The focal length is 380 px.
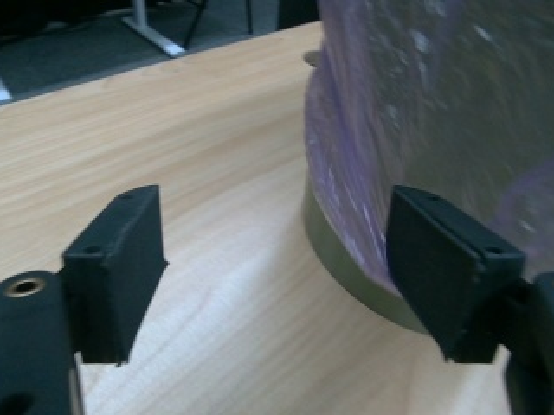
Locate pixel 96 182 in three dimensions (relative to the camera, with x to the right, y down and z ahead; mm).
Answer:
(-124, -17, 246)

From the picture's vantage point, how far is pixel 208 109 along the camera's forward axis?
1.069 ft

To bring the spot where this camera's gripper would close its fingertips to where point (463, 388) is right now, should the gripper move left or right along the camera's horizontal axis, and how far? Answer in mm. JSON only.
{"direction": "right", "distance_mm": 90}

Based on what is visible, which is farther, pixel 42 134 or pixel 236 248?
pixel 42 134

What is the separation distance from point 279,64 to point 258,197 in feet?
0.688

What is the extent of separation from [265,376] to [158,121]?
217 millimetres

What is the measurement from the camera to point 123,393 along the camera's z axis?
16.3 cm

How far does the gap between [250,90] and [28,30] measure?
6.091 ft

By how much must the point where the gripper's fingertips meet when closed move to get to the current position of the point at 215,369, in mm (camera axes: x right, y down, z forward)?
(-30, 75, 65)

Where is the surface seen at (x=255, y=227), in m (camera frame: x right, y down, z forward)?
(-0.014, 0.013, 0.241)

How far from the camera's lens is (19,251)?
202 millimetres

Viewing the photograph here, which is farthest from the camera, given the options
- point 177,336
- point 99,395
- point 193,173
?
point 193,173

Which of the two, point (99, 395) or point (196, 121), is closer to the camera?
point (99, 395)

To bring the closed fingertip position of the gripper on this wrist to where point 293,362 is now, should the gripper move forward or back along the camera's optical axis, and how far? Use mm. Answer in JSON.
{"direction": "forward", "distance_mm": 74}

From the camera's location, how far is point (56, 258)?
0.203 meters

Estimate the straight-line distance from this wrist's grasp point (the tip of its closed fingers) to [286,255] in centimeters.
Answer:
12.1

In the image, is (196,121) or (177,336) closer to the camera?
(177,336)

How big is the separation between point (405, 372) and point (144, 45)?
1907mm

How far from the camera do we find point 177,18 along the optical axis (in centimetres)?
197.8

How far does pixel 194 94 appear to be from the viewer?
34.1 cm

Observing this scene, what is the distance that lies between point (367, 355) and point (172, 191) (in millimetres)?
156

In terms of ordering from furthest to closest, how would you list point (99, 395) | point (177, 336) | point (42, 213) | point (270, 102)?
point (270, 102) > point (42, 213) > point (177, 336) > point (99, 395)

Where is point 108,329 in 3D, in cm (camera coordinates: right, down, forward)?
(-3.4, 2.5, 7.4)

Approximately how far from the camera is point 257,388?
6.90 inches

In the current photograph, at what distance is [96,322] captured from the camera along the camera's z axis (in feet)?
0.239

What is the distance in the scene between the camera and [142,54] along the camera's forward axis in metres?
1.693
